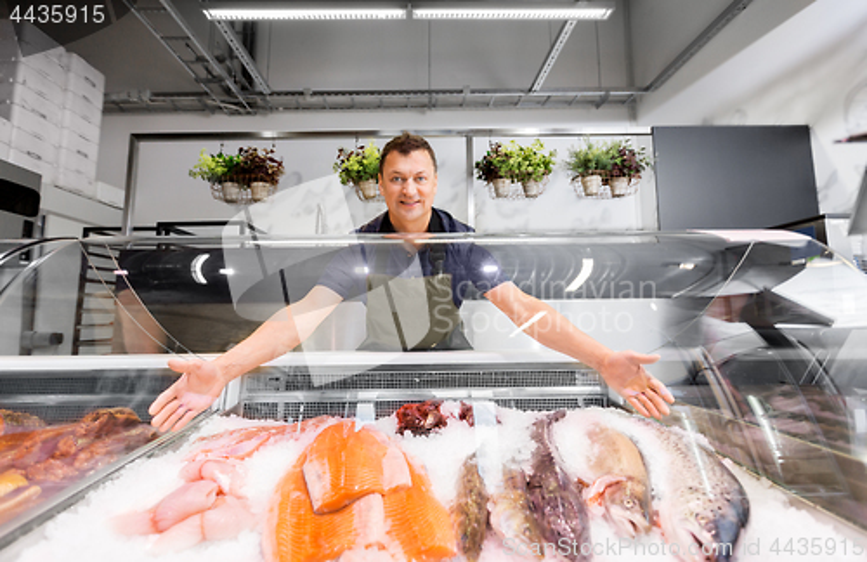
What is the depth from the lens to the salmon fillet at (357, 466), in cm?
79.8
